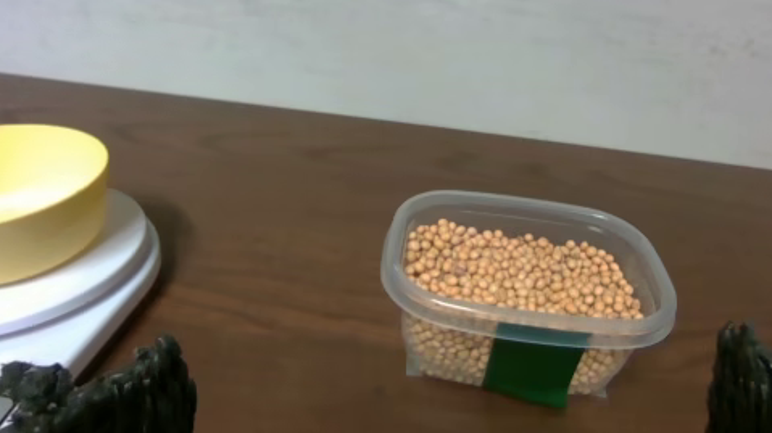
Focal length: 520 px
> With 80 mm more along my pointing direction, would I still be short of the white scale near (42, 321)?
yes
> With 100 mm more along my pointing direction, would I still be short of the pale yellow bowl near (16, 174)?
yes
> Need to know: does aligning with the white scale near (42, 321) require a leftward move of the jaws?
yes
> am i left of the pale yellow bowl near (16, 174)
no
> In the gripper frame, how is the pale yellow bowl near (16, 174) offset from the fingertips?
left: 265 mm, then down: 45 mm, then forward: 228 mm
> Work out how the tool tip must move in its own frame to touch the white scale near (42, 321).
left: 206 mm, then down: 94 mm, then forward: 145 mm
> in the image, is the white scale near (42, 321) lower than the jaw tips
no
